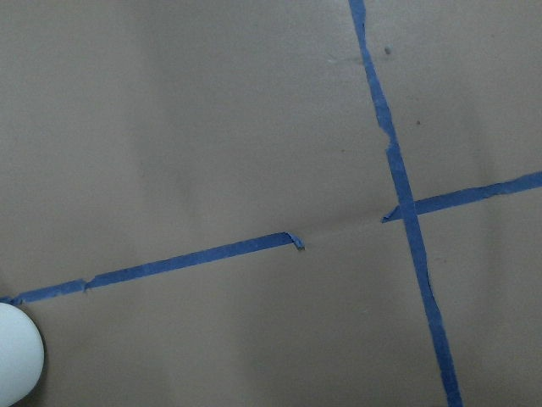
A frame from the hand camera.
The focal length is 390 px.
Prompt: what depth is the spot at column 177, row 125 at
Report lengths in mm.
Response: 314

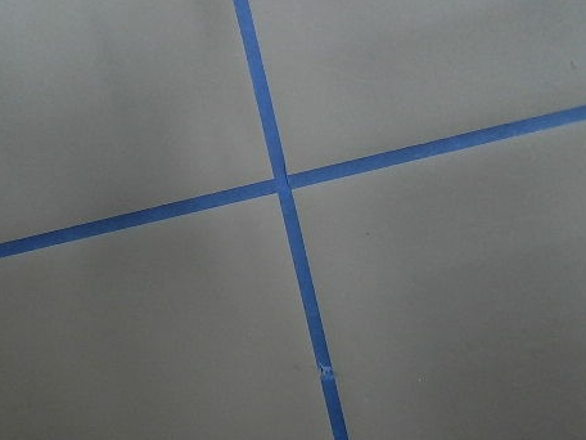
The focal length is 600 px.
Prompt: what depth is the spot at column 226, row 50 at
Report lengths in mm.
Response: 409

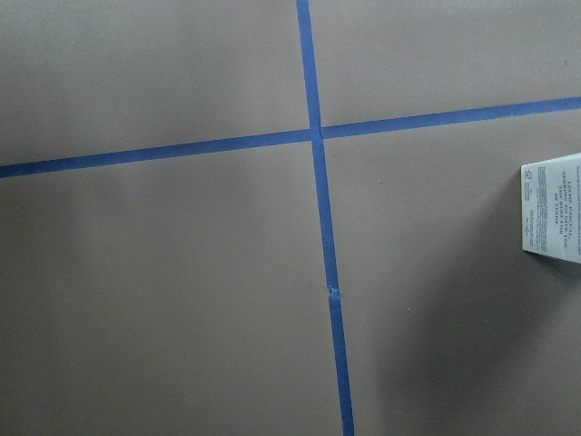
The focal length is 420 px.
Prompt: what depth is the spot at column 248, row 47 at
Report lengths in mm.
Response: 344

